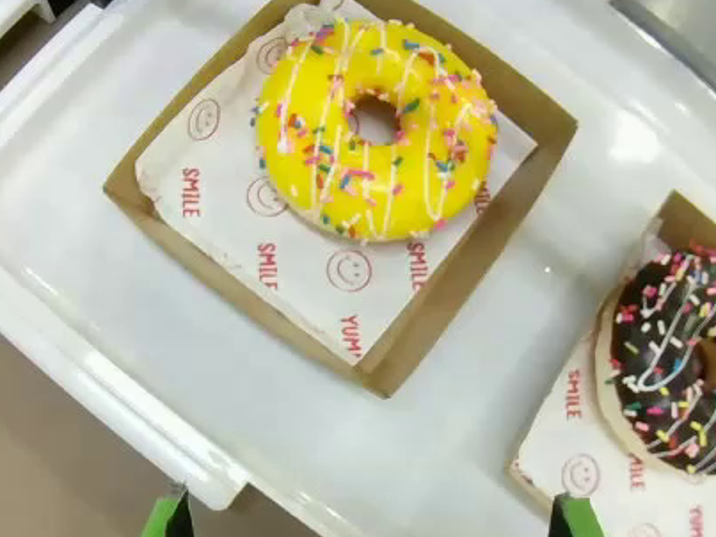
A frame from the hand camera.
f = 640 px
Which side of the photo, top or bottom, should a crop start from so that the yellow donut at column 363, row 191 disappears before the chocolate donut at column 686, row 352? top
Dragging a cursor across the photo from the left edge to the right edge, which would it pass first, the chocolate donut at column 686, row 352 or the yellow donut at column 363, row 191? the yellow donut
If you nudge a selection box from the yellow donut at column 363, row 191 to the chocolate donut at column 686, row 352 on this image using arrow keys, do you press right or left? right
